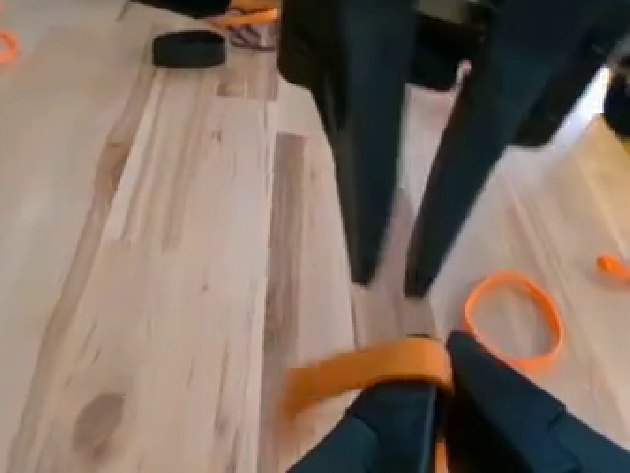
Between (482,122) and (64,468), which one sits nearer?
(482,122)

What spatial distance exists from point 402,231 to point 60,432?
0.206m

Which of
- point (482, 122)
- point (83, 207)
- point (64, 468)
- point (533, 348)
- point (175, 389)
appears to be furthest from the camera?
point (83, 207)

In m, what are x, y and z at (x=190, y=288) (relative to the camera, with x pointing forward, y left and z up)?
(0.317, 0.062, -0.026)

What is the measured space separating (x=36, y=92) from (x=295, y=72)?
12.64 inches

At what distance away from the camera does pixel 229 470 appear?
249 mm

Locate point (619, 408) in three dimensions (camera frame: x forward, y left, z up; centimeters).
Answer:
(28.4, -15.1, -8.5)

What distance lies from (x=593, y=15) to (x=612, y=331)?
24.2 cm

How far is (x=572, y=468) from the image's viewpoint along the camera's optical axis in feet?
0.189

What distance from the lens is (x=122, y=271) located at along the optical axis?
321 millimetres

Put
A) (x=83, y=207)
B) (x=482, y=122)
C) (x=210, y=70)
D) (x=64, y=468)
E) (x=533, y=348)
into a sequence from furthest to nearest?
(x=210, y=70) → (x=83, y=207) → (x=533, y=348) → (x=64, y=468) → (x=482, y=122)

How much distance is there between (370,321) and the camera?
1.021ft

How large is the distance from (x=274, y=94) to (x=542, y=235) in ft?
0.716

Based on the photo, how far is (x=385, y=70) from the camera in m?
0.123

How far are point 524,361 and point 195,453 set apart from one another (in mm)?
162

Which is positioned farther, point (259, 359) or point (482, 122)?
point (259, 359)

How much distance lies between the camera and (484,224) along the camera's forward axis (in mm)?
375

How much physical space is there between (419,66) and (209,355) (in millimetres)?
173

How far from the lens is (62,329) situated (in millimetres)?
292

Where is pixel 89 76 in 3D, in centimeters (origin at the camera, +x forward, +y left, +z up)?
(44.8, 15.5, 11.1)

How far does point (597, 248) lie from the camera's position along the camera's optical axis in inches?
14.52

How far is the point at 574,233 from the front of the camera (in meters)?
0.378

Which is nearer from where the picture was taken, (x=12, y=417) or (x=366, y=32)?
(x=366, y=32)
